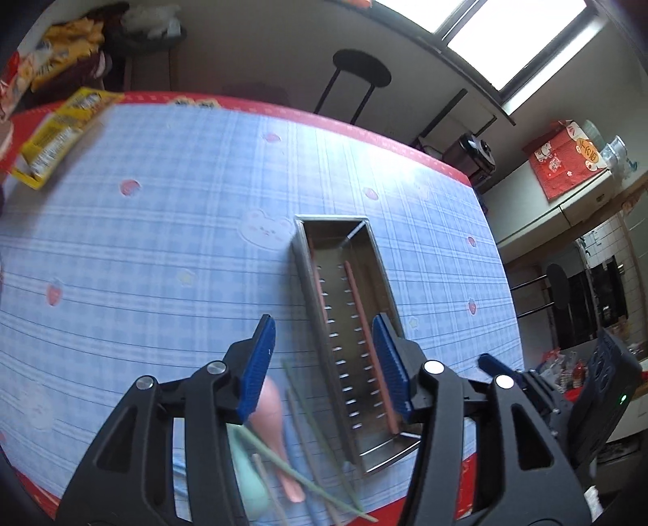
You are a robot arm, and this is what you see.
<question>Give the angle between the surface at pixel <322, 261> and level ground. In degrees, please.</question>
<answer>Approximately 1 deg</answer>
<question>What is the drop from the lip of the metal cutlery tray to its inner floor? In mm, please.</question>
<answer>Approximately 39 mm</answer>
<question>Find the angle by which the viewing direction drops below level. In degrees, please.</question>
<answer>Approximately 57 deg</answer>
